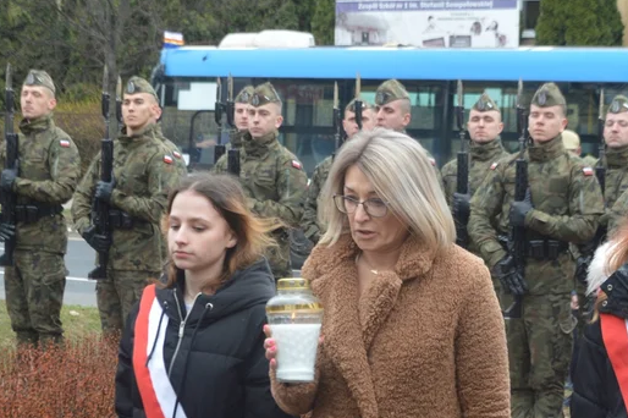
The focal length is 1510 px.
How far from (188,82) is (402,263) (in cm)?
2263

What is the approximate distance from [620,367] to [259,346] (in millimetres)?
1069

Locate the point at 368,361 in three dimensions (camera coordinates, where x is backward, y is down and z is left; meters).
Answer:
(-3.72, 0.38, -0.13)

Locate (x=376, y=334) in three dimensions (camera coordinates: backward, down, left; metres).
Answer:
(-3.74, 0.31, -0.16)

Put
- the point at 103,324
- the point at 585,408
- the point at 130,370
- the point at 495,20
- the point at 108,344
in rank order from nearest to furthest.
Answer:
1. the point at 585,408
2. the point at 130,370
3. the point at 108,344
4. the point at 103,324
5. the point at 495,20

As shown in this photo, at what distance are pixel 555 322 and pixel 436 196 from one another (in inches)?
216

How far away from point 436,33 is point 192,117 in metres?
7.82

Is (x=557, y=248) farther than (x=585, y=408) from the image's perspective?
Yes

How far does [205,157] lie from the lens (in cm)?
2161

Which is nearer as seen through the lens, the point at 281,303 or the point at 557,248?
the point at 281,303

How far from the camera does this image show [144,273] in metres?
10.5

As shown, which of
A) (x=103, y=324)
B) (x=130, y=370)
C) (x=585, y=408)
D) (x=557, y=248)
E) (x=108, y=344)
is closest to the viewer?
(x=585, y=408)

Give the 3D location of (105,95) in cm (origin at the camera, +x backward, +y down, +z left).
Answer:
(-1122, -83, 153)

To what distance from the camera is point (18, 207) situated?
10.7 metres

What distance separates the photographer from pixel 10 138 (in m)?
10.5

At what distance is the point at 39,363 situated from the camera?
613 cm

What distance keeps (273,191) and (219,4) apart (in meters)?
23.6

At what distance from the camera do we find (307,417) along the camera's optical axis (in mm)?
3846

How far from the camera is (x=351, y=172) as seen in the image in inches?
148

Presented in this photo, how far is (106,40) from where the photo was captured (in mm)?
27530

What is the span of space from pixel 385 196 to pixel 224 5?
30.3 metres

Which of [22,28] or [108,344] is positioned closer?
[108,344]

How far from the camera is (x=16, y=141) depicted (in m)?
10.6
